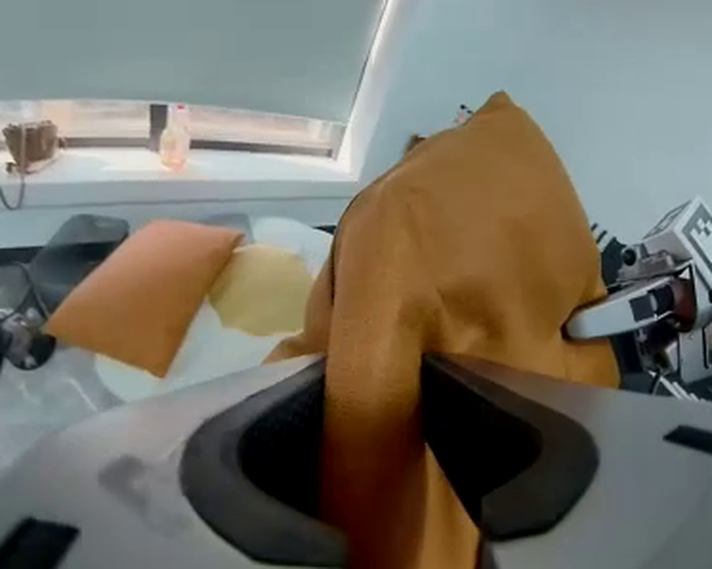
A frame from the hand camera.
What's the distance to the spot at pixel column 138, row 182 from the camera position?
872 mm
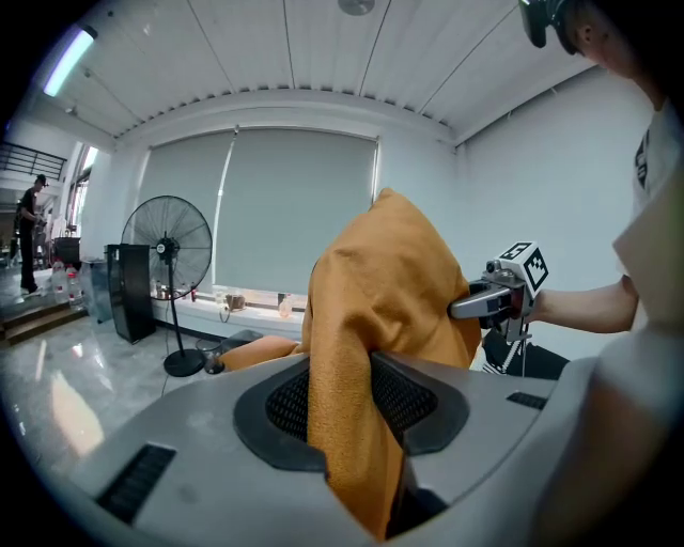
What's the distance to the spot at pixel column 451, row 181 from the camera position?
1581 mm
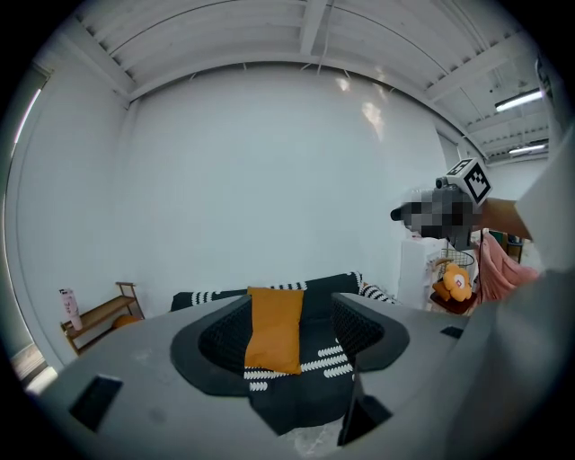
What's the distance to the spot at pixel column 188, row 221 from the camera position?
879 mm
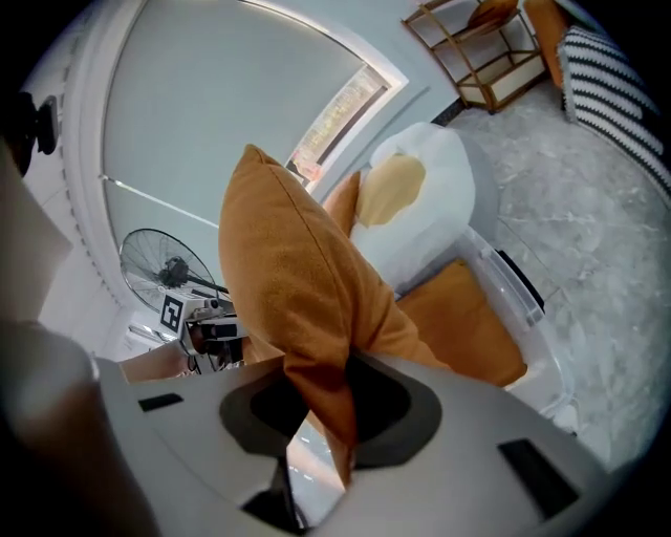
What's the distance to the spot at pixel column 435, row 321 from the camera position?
382 mm
